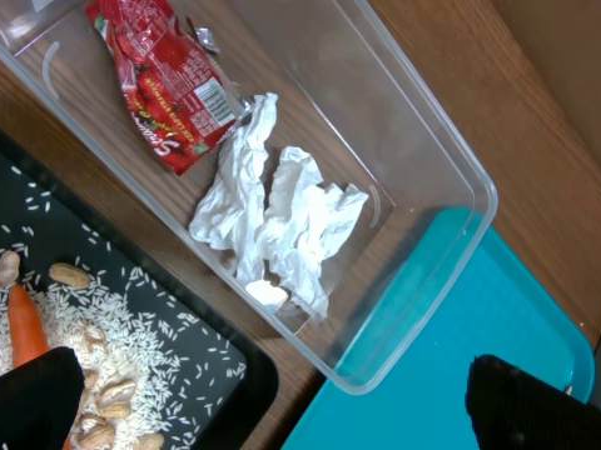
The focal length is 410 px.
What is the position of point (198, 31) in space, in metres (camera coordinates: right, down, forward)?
(-0.076, -0.144, 0.298)

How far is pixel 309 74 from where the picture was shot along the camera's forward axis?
332 millimetres

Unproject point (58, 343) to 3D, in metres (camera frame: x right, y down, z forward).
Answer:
(-0.158, 0.077, 0.254)

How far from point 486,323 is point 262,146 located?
0.301 meters

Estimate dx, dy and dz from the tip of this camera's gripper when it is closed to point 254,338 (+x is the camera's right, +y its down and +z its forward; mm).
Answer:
(-30, 57, 230)

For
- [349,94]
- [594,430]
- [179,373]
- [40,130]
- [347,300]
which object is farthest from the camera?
[347,300]

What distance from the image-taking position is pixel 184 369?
296mm

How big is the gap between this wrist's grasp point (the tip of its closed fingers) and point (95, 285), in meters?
0.221

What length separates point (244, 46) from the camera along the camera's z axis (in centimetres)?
32.6

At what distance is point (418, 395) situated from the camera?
39.2 centimetres

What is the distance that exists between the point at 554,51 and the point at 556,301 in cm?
28.3

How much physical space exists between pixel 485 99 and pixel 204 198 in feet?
1.074

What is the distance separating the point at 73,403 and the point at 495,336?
1.446ft

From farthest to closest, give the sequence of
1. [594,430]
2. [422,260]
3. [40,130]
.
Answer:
[422,260]
[40,130]
[594,430]

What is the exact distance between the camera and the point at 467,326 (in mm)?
422

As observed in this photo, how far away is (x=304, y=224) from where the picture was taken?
1.058 feet

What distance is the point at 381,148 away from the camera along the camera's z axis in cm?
34.6

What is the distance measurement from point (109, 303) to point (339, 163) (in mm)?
218

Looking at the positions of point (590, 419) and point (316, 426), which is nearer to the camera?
point (590, 419)

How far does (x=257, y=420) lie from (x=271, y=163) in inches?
8.05

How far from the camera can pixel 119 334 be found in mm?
276

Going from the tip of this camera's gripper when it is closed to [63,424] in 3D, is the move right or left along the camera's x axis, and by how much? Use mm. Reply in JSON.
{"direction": "left", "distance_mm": 45}

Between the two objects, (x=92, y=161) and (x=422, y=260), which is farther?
(x=422, y=260)

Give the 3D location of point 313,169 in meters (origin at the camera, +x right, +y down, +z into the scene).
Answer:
(0.010, -0.043, 0.318)

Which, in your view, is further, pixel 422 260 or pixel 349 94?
pixel 422 260

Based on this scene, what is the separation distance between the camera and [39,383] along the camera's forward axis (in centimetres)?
7.6

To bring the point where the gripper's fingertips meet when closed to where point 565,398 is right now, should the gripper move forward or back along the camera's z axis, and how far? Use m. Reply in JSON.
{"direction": "back", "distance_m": 0.021}
